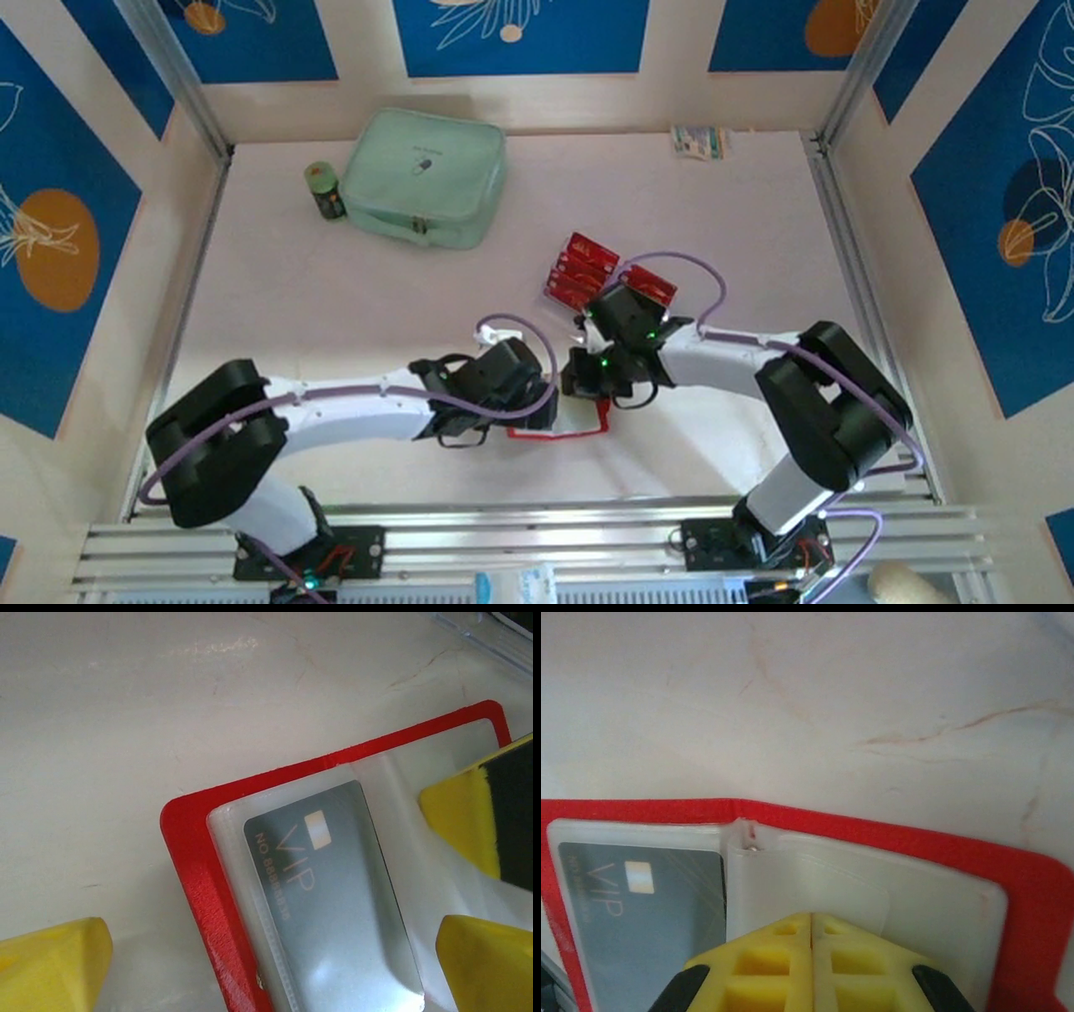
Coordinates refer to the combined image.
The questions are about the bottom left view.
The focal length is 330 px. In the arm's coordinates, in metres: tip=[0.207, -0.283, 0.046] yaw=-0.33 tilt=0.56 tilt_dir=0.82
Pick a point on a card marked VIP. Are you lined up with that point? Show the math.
Card marked VIP: pixel (332, 888)
Going straight down, the gripper lands at: (272, 933)
Error right in the picture ~ 0.021 m
Error up in the picture ~ 0.010 m
Picture right, in the arm's axes = (cos(yaw), sin(yaw)) = (cos(-0.33), sin(-0.33)) = (0.946, -0.324)
Picture up, in the arm's axes = (-sin(yaw), cos(yaw)) = (0.324, 0.946)
Move = error right * picture right + error up * picture up = 0.021 * (0.946, -0.324) + 0.010 * (0.324, 0.946) = (0.023, 0.003) m
Goal = tip + move = (0.207, -0.283) + (0.023, 0.003) = (0.230, -0.280) m
Length of the move = sqrt(0.023**2 + 0.003**2) = 0.023 m
Lined up (within 0.02 m)? 0.023 >= 0.02, so no
